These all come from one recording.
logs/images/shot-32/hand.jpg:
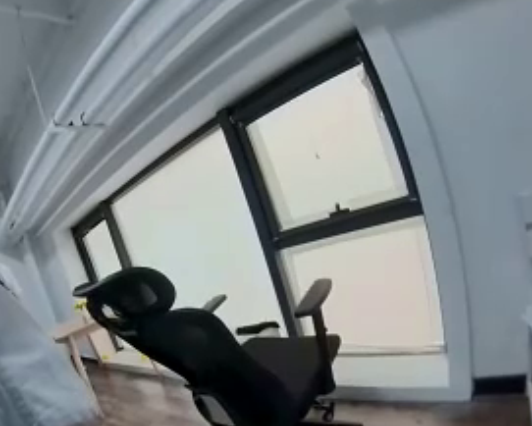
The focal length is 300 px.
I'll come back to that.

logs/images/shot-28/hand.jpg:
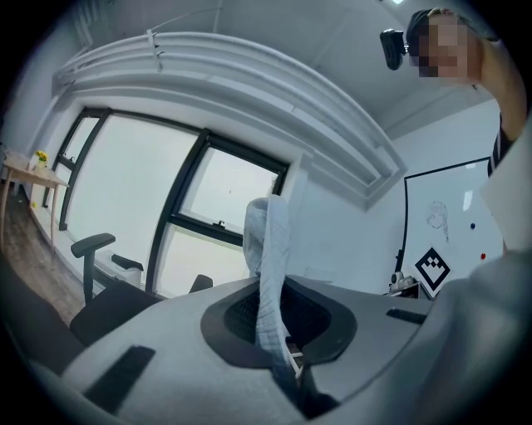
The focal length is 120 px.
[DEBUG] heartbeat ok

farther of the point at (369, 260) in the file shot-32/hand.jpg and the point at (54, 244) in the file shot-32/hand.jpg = the point at (54, 244) in the file shot-32/hand.jpg
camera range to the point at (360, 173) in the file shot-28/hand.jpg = 1.29m
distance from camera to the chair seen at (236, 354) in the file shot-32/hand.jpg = 0.69m
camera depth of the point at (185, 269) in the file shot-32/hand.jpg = 2.36m
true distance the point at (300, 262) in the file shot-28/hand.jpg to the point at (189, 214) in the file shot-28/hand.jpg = 1.06m
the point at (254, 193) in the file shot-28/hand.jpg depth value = 1.22m
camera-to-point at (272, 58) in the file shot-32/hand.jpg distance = 1.48m
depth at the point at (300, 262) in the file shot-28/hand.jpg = 0.98m
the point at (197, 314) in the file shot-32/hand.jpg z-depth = 0.61m
